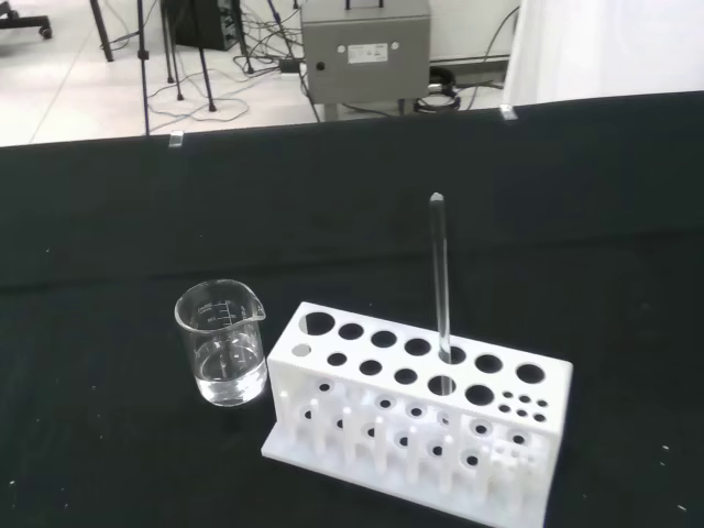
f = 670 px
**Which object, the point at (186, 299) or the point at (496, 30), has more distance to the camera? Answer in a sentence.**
The point at (496, 30) is more distant.

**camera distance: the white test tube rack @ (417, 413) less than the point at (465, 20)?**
Yes.

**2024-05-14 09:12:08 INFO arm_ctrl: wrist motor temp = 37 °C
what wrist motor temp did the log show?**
The log shows a wrist motor temp of 37 °C.

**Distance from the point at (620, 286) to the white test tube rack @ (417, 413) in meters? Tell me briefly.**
Somewhere around 0.319 meters.

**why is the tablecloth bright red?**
It isn't red, the cloth on the table is black.

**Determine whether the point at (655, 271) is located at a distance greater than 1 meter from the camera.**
No.

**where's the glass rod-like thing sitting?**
It's standing upright in one of the holes of the white rack.

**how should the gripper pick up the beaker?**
Grip it gently around the sides and keep it upright, since it's glass-like and has clear liquid in it.

